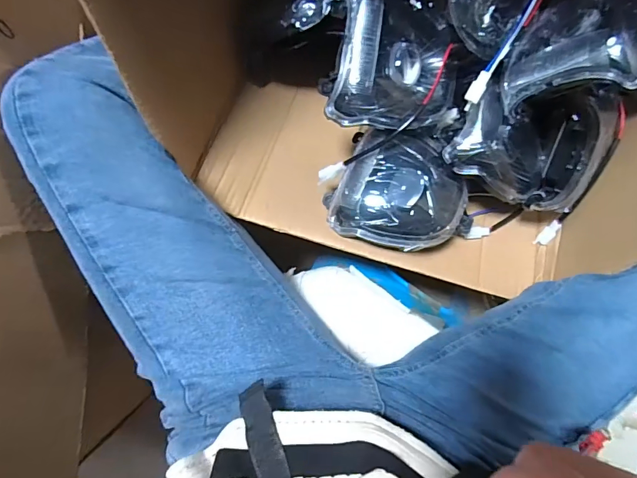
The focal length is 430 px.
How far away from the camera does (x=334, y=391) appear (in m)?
0.378

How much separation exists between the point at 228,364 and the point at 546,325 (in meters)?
0.284

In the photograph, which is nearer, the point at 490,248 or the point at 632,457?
the point at 490,248

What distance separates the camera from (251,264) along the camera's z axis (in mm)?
409

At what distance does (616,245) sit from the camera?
0.351 meters

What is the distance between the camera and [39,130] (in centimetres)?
33.2

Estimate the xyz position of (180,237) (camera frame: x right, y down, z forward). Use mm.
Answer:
(-111, -1, 365)

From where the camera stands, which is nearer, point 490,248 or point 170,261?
point 170,261

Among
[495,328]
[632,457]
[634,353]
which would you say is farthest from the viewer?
[632,457]

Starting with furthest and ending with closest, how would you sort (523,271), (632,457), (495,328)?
(632,457) > (523,271) > (495,328)

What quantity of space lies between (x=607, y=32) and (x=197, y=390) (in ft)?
1.408

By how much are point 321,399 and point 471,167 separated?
0.855ft

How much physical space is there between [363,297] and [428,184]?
15.6 cm

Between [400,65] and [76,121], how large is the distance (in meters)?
0.288

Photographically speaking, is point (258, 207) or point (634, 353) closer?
point (634, 353)

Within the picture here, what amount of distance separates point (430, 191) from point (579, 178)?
145 millimetres

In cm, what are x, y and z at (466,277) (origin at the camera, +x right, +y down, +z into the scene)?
(16.8, 4.3, 46.0)

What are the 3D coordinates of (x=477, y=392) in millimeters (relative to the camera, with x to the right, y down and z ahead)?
(148, 141, 377)

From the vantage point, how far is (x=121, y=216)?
34.8 centimetres

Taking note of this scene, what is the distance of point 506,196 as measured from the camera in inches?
17.04

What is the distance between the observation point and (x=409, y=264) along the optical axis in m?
0.472

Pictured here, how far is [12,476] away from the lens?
41.9cm

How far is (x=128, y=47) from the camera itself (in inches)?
12.99
